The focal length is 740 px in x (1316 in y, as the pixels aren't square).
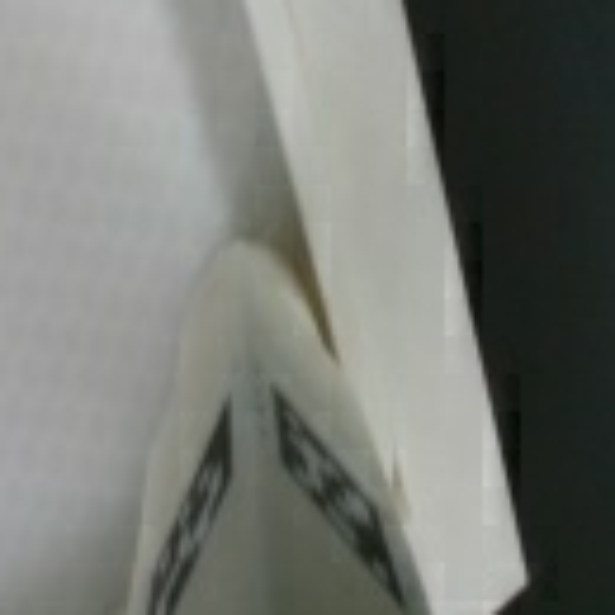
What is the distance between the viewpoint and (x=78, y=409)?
0.571ft

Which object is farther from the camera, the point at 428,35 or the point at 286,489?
the point at 428,35

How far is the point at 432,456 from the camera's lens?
0.16m

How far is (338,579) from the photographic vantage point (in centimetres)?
7.9

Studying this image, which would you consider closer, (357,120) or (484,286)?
(357,120)

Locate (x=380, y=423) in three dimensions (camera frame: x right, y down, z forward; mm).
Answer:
(15, 14, 158)

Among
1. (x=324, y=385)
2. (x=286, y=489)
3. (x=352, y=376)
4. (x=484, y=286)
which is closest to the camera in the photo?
(x=286, y=489)

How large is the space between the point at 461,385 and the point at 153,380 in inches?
2.78

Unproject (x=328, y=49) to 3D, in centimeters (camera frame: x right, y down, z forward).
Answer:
(0.4, -2.8, 14.6)

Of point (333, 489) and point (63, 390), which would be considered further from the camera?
point (63, 390)

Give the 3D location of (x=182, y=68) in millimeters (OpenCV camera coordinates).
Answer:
(-28, -30, 167)

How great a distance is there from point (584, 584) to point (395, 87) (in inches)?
3.92

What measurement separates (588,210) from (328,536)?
12.4cm

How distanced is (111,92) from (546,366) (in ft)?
0.37

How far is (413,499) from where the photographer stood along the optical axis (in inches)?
6.38

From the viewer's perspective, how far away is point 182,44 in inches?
6.55

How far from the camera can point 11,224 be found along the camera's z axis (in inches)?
6.55

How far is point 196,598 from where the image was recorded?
0.08m

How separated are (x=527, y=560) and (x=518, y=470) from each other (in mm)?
14

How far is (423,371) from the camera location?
0.519 ft

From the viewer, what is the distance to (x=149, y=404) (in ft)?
0.58

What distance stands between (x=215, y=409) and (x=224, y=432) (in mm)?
11

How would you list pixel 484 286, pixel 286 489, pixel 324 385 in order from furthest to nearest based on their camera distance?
pixel 484 286, pixel 324 385, pixel 286 489
